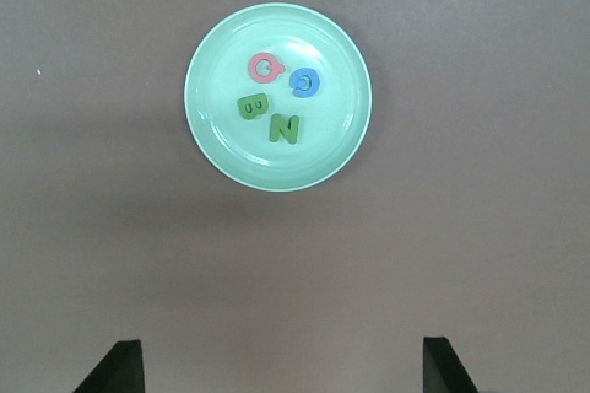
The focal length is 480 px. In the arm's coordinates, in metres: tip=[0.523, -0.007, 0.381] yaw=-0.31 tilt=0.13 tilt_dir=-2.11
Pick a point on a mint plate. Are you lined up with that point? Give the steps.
Mint plate: at (312, 166)
Where the gripper would land: (310, 147)
Offset right in the picture ≈ 0.002 m
Offset up in the picture ≈ -0.020 m
Picture right, in the arm's axes = (cos(yaw), sin(yaw)) = (cos(-0.31), sin(-0.31)) = (0.952, -0.305)
Picture up, in the arm's axes = (-sin(yaw), cos(yaw)) = (0.305, 0.952)
Move = offset right × picture right + offset up × picture up = 0.002 × (0.952, -0.305) + (-0.020) × (0.305, 0.952) = (-0.004, -0.020) m
Goal = tip + move = (0.523, -0.007) + (-0.004, -0.020) = (0.519, -0.027) m
Distance to move = √((-0.004)² + (-0.020)²) = 0.02040 m
Lined up (within 0.02 m)? 0.02040 ≥ 0.02, so no
